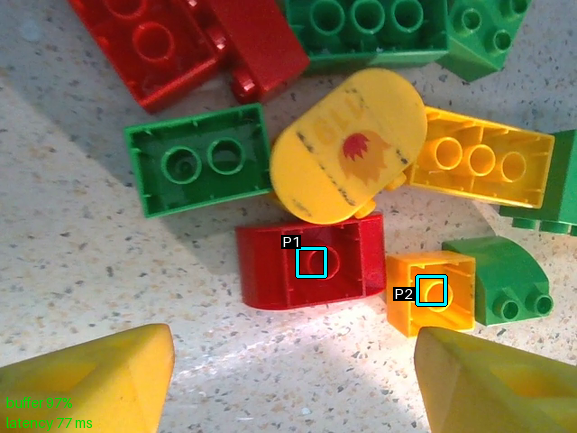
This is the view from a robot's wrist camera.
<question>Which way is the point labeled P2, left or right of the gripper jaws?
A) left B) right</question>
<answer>B</answer>
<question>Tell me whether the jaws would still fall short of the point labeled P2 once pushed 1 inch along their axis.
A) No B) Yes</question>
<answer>B</answer>
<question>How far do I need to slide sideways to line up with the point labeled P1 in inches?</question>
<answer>0.3 inches right</answer>
